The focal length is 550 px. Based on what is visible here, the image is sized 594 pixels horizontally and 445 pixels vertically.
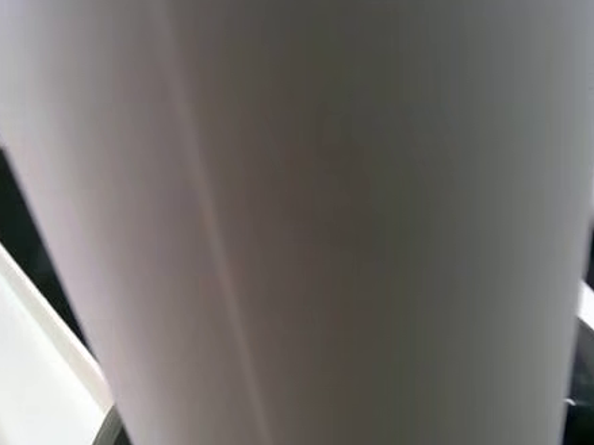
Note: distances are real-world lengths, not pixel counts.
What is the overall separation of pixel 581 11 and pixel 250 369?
0.140 ft

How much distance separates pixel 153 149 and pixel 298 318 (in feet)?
0.065

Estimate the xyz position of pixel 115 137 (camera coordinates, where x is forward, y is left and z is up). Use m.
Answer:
(0.045, 0.015, 0.007)

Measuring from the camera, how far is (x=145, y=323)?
0.053 metres

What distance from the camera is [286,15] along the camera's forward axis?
0.138ft

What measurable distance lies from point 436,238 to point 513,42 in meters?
0.017

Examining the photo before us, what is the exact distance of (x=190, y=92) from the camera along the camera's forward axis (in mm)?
43

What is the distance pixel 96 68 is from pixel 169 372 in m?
0.030

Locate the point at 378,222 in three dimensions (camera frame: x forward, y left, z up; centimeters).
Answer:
(4.8, -0.7, 0.0)

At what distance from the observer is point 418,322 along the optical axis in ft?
0.171

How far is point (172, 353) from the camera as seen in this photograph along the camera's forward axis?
53 millimetres

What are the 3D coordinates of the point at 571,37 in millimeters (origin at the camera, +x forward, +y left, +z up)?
(47, -23, 15)

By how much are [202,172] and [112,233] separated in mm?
11

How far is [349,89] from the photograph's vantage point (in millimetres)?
44

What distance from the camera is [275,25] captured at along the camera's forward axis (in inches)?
1.66

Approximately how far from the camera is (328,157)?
0.046 metres

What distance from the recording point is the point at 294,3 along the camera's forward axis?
0.042m

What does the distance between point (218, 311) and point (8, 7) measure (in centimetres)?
3.0
